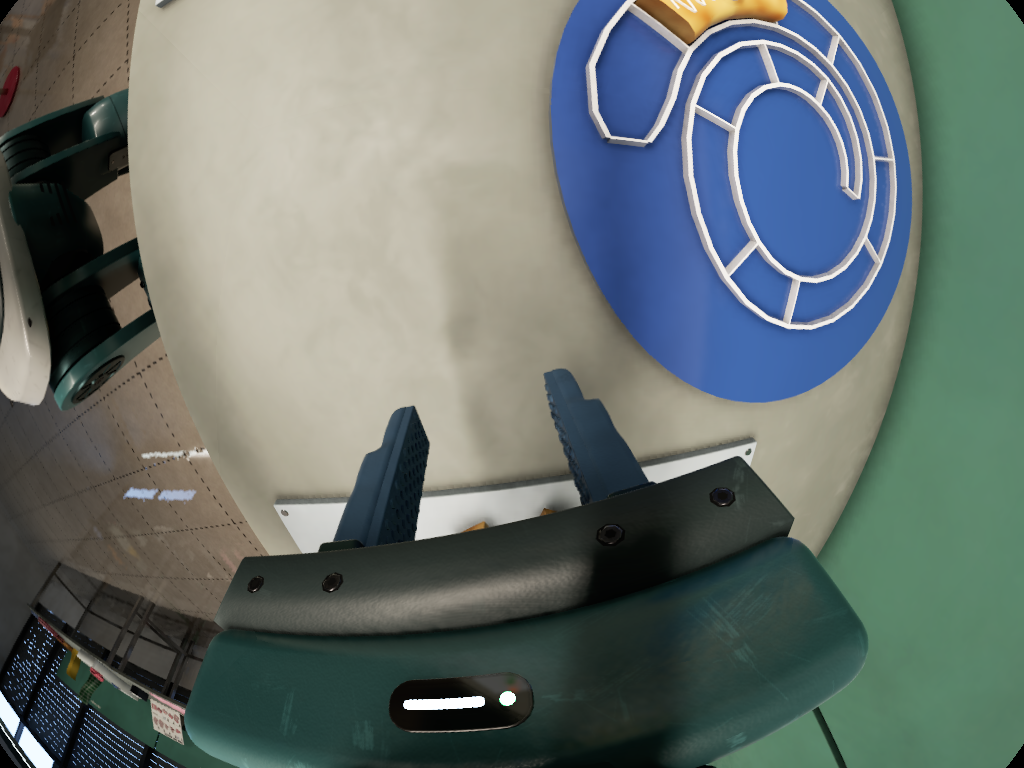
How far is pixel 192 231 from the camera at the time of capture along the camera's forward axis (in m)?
0.158

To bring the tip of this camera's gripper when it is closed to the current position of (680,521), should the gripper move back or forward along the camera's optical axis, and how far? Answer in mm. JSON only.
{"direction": "back", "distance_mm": 98}

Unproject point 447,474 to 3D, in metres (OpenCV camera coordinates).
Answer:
(-0.043, 0.060, 0.245)

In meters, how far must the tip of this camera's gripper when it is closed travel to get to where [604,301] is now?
0.099

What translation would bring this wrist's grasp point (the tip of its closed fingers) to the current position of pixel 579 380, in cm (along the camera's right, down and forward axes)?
(5.2, -1.3, 7.1)

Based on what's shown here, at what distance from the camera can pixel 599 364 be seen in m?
0.220

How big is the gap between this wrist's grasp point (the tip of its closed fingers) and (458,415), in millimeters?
78

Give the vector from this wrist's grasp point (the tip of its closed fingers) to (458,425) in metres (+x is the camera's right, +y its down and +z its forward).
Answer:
(-0.022, 0.015, 0.077)

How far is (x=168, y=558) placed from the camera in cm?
149.3

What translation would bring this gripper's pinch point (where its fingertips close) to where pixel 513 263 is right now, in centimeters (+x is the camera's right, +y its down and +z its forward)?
(1.2, -7.3, 3.9)

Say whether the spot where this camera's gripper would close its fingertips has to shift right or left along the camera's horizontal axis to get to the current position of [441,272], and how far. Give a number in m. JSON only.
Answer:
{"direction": "left", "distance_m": 0.026}

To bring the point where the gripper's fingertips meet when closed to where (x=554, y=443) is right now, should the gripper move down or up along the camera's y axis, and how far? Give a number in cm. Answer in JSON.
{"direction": "down", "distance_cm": 2.8}

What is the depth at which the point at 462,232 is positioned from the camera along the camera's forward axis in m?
0.181

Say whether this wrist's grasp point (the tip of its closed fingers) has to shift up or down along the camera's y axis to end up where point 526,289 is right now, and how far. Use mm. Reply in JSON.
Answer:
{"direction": "up", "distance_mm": 61}

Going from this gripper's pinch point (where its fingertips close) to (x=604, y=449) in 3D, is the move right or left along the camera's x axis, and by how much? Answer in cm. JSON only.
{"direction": "right", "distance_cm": 3.5}

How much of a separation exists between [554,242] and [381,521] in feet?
0.516

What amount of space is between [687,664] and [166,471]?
81.35 inches

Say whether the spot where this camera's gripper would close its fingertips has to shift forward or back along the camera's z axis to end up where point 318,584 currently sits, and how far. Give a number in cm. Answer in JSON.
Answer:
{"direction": "back", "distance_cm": 9.5}

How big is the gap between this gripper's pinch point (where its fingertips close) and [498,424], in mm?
81

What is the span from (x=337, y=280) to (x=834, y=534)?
62.1cm
